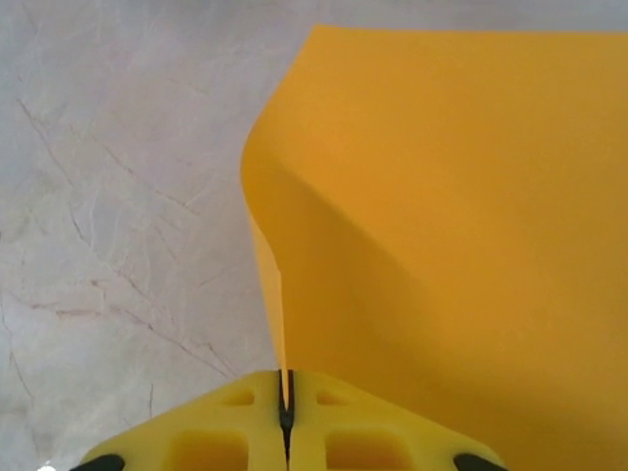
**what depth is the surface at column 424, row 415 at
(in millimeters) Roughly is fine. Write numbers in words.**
One hundred fifteen millimetres.

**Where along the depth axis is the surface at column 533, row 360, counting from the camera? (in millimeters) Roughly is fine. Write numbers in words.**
One hundred fifteen millimetres.

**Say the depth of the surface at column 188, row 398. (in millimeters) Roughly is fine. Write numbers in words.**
One hundred twenty-five millimetres.

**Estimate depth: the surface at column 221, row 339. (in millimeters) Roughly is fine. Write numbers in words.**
One hundred twenty-nine millimetres.

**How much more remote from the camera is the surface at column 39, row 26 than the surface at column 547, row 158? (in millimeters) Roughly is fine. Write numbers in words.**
Fifty-six millimetres.

